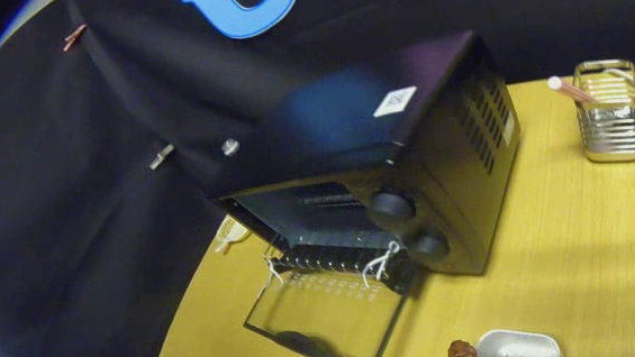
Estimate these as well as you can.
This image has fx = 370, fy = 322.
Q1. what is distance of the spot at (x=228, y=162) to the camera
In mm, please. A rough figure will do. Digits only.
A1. 513

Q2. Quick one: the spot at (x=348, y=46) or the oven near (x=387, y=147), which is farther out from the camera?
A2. spot at (x=348, y=46)

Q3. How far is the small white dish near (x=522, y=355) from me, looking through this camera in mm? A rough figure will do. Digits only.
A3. 217

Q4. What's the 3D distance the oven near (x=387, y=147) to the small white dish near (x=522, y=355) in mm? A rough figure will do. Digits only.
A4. 211

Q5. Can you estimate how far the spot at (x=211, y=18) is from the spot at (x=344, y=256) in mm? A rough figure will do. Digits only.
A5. 781

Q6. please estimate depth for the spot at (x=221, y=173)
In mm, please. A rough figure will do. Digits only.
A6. 500

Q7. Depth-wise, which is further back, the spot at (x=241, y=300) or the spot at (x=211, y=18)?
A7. spot at (x=211, y=18)

